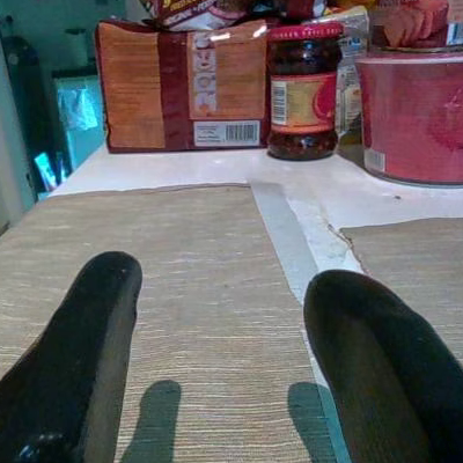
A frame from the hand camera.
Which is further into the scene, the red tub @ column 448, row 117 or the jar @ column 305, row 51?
My answer is the jar.

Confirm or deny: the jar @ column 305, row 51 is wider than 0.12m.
no

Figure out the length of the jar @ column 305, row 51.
I make the jar @ column 305, row 51 about 0.106m.

